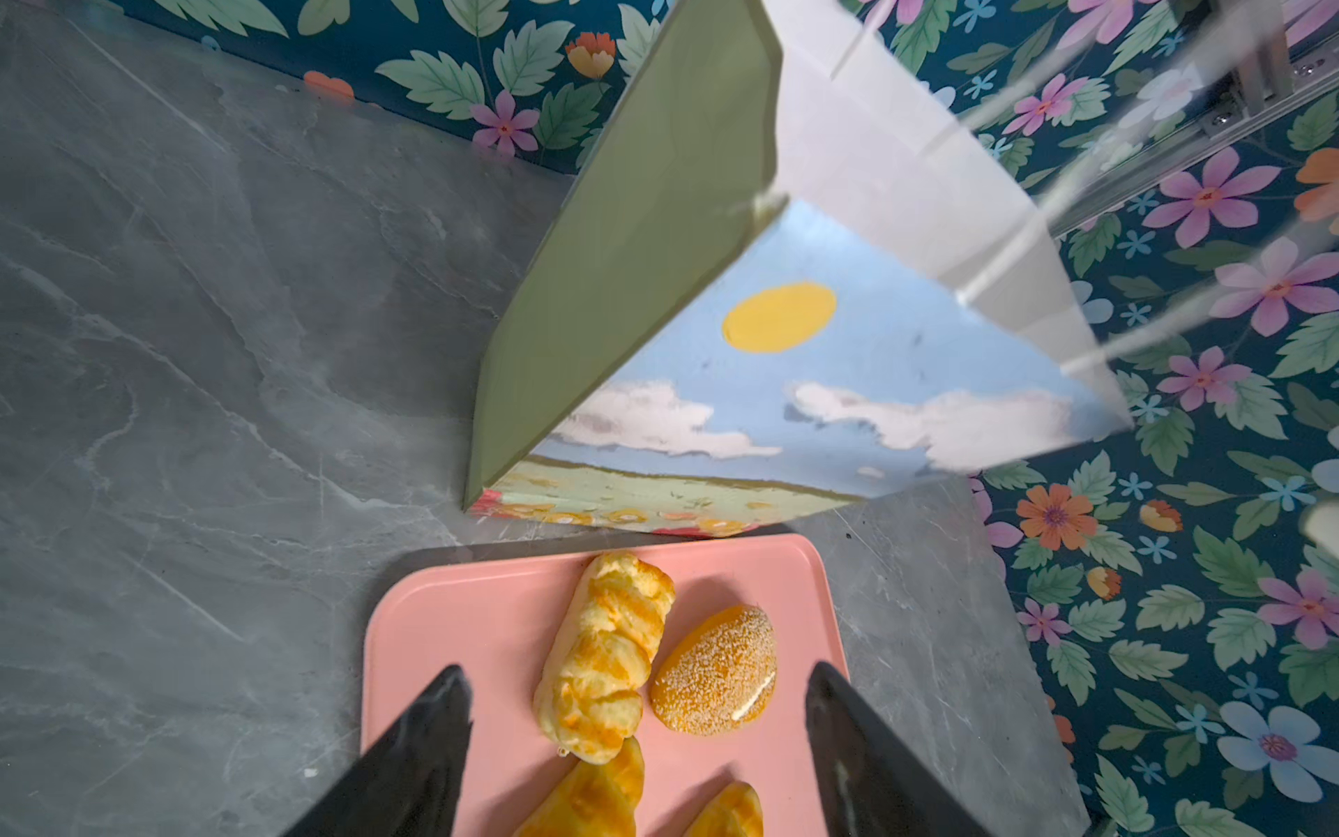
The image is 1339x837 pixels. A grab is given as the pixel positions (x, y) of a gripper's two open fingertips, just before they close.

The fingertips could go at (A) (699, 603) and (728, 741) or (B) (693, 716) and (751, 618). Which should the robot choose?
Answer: A

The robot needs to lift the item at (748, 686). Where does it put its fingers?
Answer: [[697, 605], [731, 739]]

